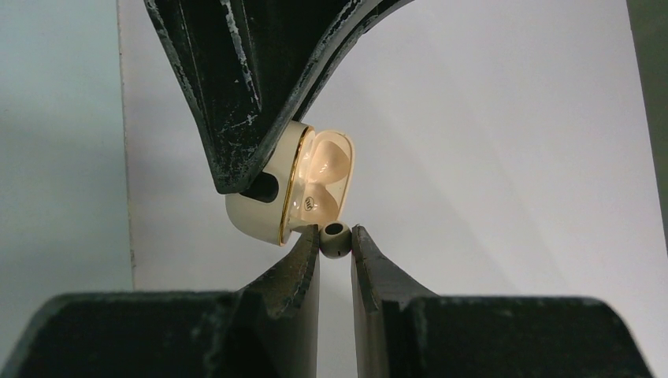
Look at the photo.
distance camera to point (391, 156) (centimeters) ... 61.1
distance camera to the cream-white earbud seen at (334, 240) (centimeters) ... 14.1
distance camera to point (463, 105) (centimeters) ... 61.7
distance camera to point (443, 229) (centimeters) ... 60.3
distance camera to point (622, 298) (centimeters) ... 59.6
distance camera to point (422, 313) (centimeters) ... 3.7
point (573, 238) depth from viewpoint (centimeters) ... 60.3
